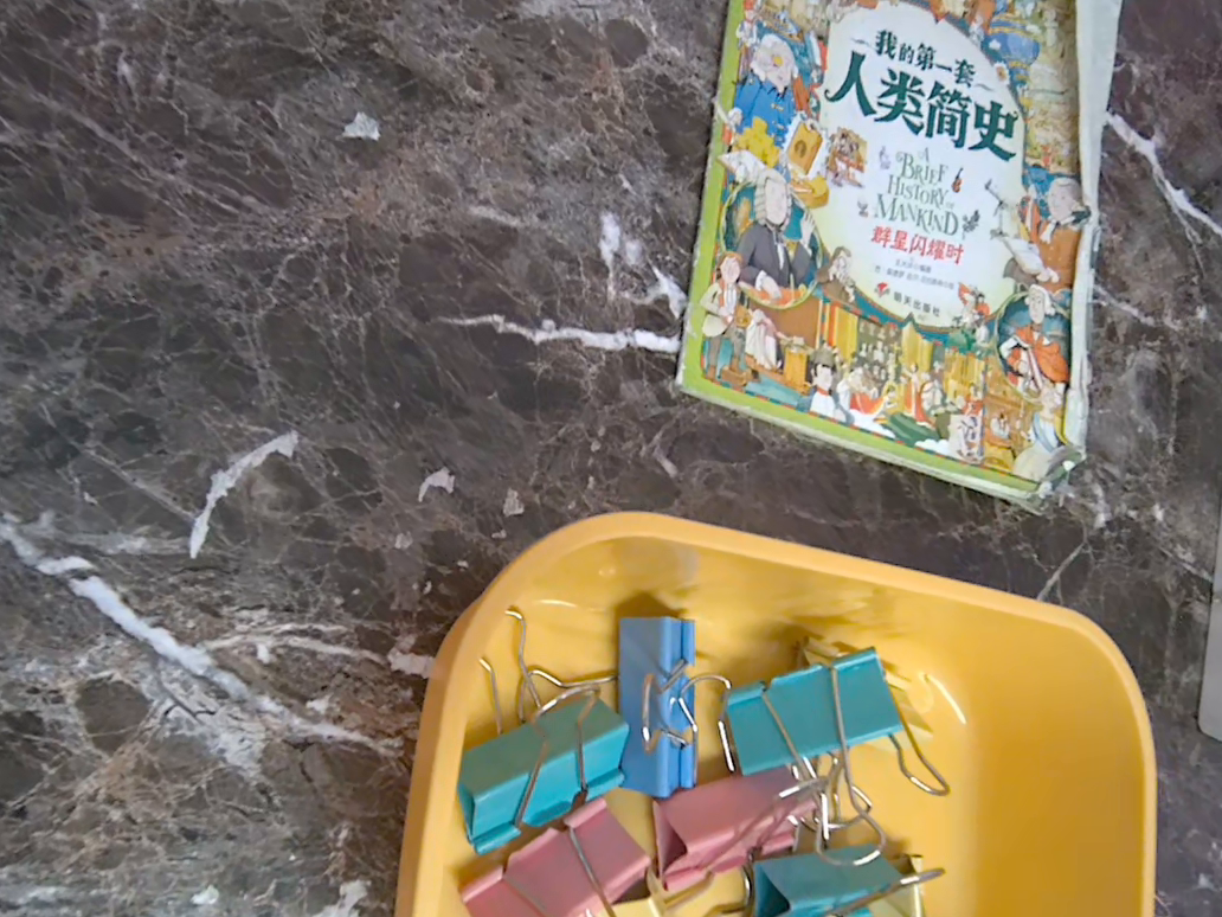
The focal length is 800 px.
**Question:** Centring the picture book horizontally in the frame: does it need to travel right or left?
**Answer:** left

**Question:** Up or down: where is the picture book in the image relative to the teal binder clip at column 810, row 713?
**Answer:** up

